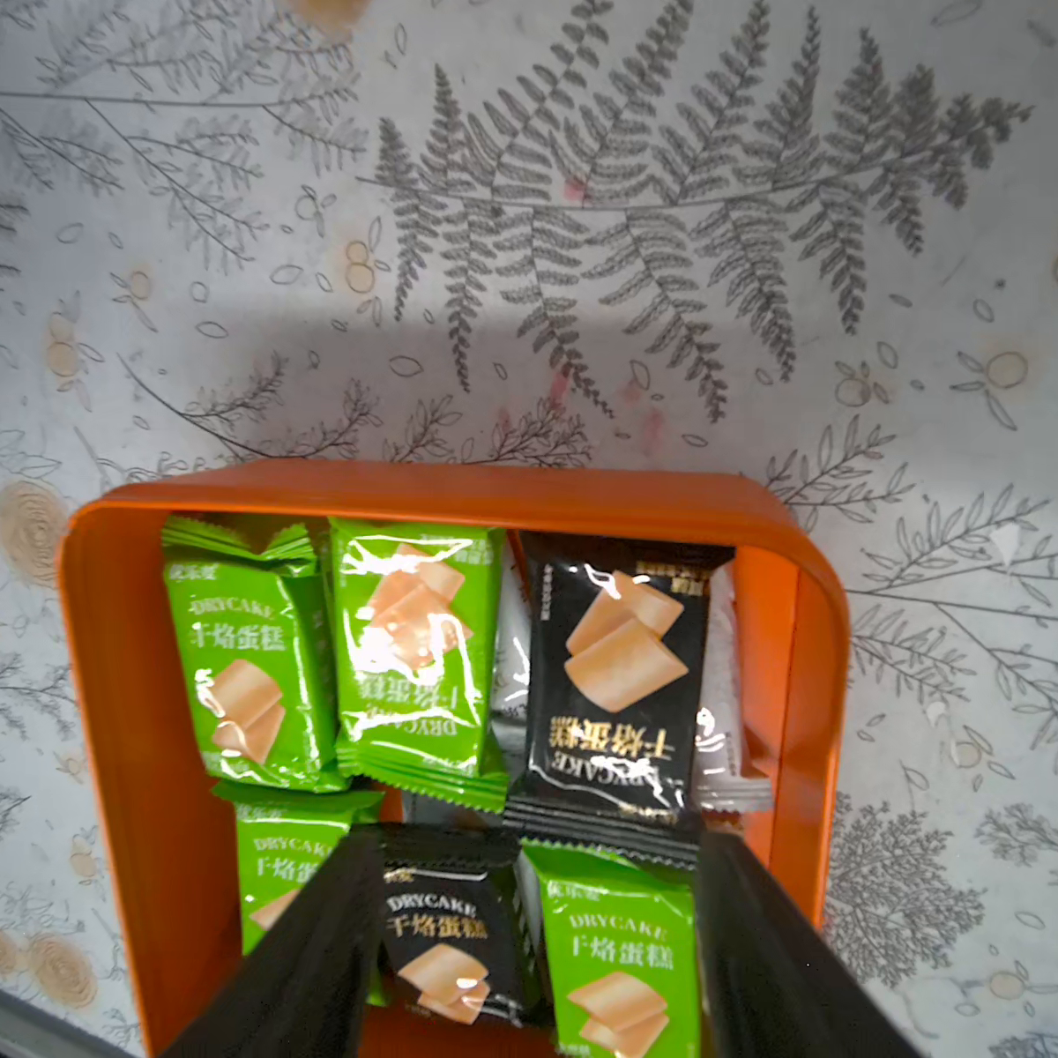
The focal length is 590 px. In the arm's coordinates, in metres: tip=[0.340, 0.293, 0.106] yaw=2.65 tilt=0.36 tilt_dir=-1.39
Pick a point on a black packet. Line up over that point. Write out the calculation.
Black packet: at (445, 925)
Going straight down, the gripper lands at: (593, 703)
Gap right in the image ≈ -0.042 m
Gap up in the image ≈ -0.071 m
Image right, in the arm's axes = (cos(yaw), sin(yaw)) = (cos(2.65), sin(2.65)) = (-0.882, 0.472)
Image up, in the arm's axes = (-sin(yaw), cos(yaw)) = (-0.472, -0.882)
Move = gap right · image right + gap up · image up = -0.042 · (-0.882, 0.472) + (-0.071) · (-0.472, -0.882) = (0.071, 0.043) m
Goal = tip + move = (0.340, 0.293) + (0.071, 0.043) = (0.411, 0.336) m
Length of the move = √(0.071² + 0.043²) = 0.083 m
Lined up before moving (within 0.02 m)? 0.083 ≥ 0.02, so no
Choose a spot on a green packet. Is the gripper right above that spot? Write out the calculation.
Green packet: at (615, 953)
Going straight down, the gripper lands at: (593, 703)
Gap right in the image ≈ 0.007 m
Gap up in the image ≈ -0.073 m
Image right, in the arm's axes = (cos(yaw), sin(yaw)) = (cos(2.65), sin(2.65)) = (-0.882, 0.472)
Image up, in the arm's axes = (-sin(yaw), cos(yaw)) = (-0.472, -0.882)
Move = gap right · image right + gap up · image up = 0.007 · (-0.882, 0.472) + (-0.073) · (-0.472, -0.882) = (0.028, 0.068) m
Goal = tip + move = (0.340, 0.293) + (0.028, 0.068) = (0.368, 0.361) m
Length of the move = √(0.028² + 0.068²) = 0.074 m
Lined up (within 0.02 m)? 0.074 ≥ 0.02, so no
